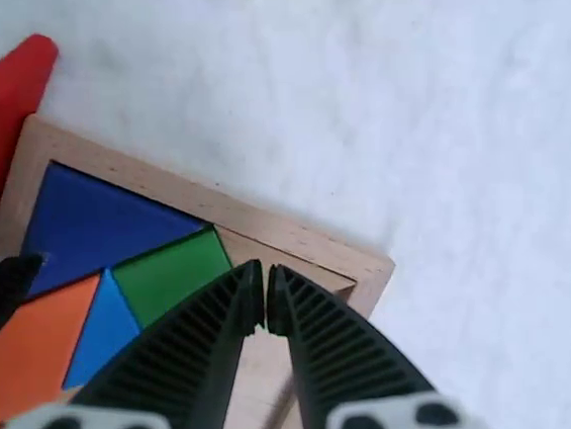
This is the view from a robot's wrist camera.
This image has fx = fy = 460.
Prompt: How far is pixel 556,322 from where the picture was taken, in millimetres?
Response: 167 millimetres

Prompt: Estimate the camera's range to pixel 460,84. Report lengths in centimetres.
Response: 14.6 centimetres

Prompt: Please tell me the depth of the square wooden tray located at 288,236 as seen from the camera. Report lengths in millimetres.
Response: 150 millimetres

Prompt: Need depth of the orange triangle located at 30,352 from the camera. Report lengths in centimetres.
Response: 15.5 centimetres

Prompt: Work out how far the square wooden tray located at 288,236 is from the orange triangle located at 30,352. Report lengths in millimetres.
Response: 96 millimetres

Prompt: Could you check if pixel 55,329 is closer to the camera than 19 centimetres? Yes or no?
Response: yes

